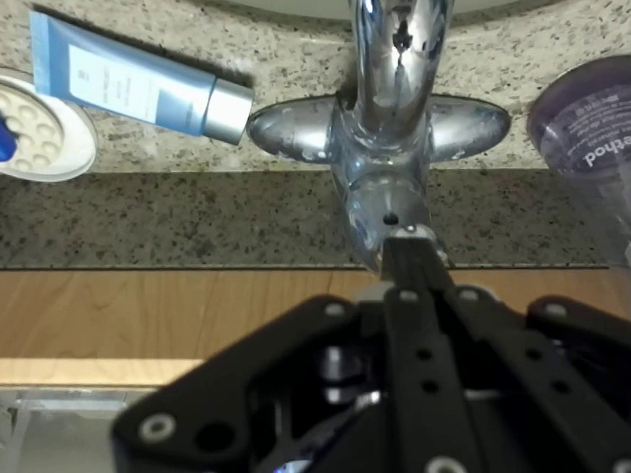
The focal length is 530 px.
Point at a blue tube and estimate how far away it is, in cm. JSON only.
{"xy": [125, 79], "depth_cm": 28.4}
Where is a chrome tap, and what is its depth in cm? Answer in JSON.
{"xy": [389, 124], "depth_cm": 23.2}
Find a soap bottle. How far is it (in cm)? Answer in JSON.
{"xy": [626, 164], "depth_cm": 26.2}
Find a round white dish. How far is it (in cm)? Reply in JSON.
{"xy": [82, 146], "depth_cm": 34.1}
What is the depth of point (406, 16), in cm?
19.4
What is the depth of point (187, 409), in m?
0.090
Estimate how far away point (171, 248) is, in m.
0.329
